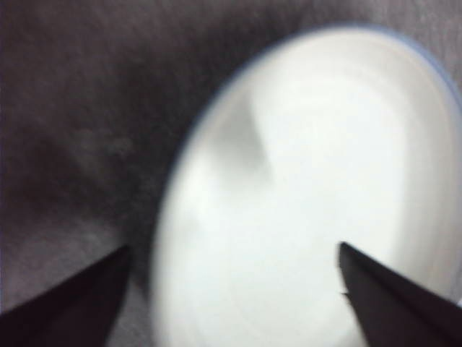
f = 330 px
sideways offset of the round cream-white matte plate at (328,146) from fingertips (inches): right 2.0
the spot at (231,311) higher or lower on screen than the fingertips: lower
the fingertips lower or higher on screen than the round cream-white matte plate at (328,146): lower
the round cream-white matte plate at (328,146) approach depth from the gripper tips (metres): 0.076
